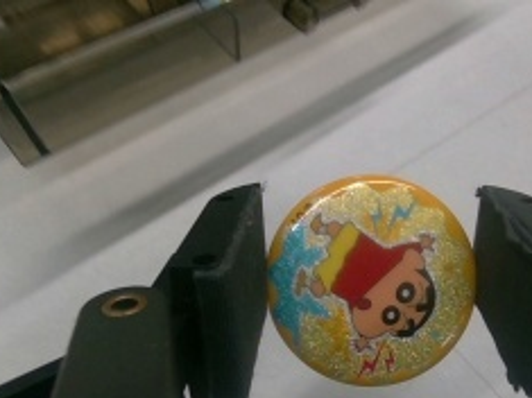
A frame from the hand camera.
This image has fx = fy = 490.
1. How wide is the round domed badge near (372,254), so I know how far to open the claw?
4.1 cm.
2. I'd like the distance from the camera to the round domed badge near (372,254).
9.4 cm.
